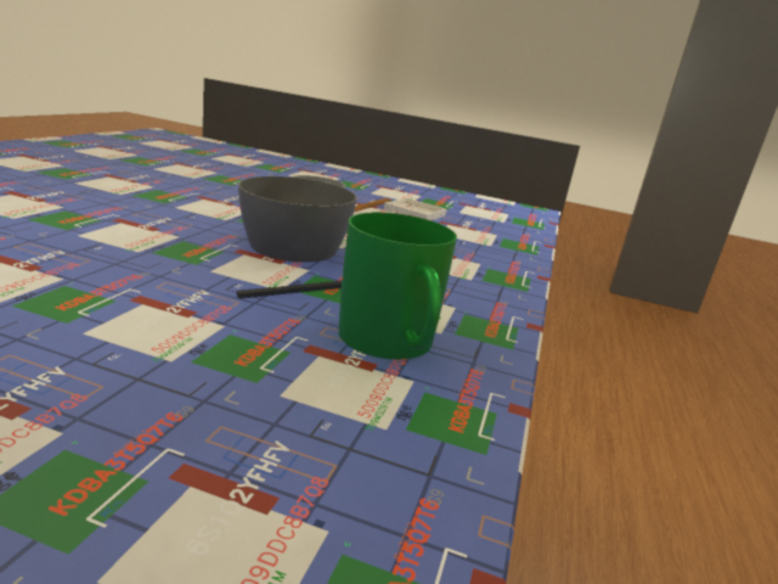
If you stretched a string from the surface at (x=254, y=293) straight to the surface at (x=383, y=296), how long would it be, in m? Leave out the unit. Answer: 0.171
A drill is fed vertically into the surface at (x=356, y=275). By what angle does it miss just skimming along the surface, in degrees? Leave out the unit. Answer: 1
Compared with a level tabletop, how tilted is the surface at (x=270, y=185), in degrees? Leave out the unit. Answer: 85
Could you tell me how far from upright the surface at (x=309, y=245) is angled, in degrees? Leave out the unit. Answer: 17
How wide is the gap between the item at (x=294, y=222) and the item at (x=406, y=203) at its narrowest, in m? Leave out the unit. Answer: 0.236
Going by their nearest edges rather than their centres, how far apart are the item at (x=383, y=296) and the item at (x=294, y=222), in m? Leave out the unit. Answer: 0.137
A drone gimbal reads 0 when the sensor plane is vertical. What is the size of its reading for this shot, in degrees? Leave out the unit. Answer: 22
